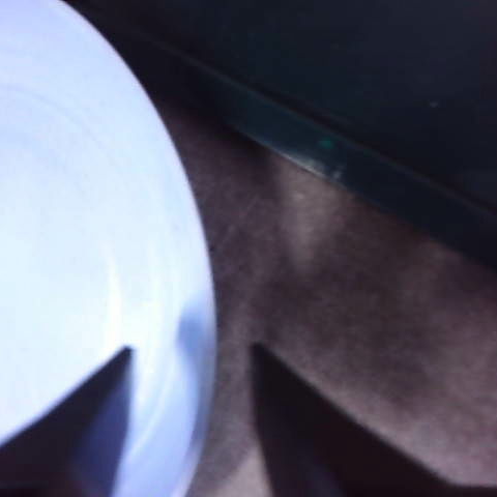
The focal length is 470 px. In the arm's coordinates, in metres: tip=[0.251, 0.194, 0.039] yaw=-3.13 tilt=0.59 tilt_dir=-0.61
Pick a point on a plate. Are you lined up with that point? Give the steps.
Plate: at (28, 240)
Going straight down, the gripper lands at: (193, 358)
Offset right in the picture ≈ -0.053 m
Offset up in the picture ≈ 0.031 m
Picture right, in the arm's axes = (cos(yaw), sin(yaw)) = (cos(-3.13), sin(-3.13)) = (-1.000, -0.012)
Picture up, in the arm's axes = (-sin(yaw), cos(yaw)) = (0.012, -1.000)
Move = offset right × picture right + offset up × picture up = -0.053 × (-1.000, -0.012) + 0.031 × (0.012, -1.000) = (0.053, -0.030) m
Target = tip + move = (0.251, 0.194) + (0.053, -0.030) = (0.304, 0.164) m
Distance to move = √(0.053² + (-0.030)²) = 0.061 m
Lined up (within 0.02 m)? 0.061 ≥ 0.02, so no
